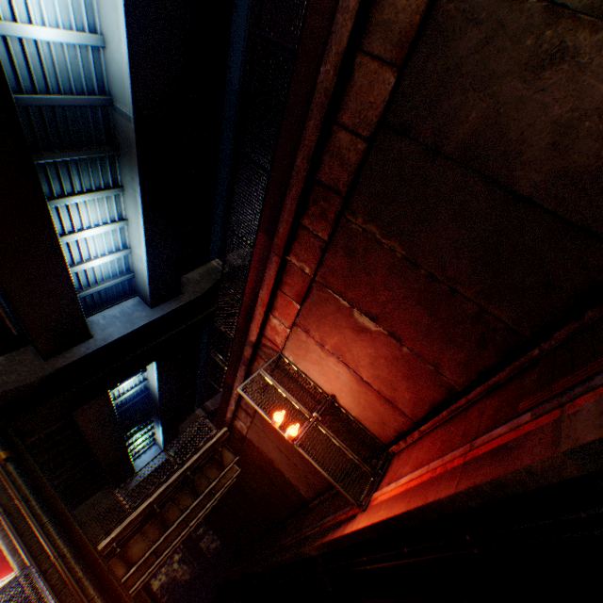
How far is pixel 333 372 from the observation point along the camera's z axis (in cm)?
974

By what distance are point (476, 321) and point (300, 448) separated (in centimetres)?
595

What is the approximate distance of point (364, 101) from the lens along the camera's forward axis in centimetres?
561

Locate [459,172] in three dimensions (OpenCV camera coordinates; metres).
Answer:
(2.75, -2.24, 5.25)

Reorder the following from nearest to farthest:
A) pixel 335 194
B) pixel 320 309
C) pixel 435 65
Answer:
pixel 435 65 → pixel 335 194 → pixel 320 309

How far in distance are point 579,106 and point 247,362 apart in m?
11.5

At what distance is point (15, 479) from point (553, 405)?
57.1 ft

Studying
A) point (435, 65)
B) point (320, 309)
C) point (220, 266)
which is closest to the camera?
point (435, 65)

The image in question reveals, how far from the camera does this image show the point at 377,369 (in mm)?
8492

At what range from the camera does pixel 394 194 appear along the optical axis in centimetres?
607

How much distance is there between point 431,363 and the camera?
731 centimetres

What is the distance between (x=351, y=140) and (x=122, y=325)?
16.0 metres

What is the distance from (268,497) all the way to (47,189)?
64.5 feet

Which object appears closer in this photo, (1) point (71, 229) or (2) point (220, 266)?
(1) point (71, 229)

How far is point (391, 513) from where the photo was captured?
21.2 ft

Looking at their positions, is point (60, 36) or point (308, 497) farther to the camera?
point (308, 497)

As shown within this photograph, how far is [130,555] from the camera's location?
14.2 meters

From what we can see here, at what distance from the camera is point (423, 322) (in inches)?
274

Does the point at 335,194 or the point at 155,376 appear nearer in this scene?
the point at 335,194

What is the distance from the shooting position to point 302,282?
8672 mm

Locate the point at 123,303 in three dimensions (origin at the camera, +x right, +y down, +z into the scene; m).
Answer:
(-10.44, 0.14, 17.72)

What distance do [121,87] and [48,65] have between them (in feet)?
6.46

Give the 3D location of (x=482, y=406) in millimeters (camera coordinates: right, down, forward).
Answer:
(3774, 2186, 6273)
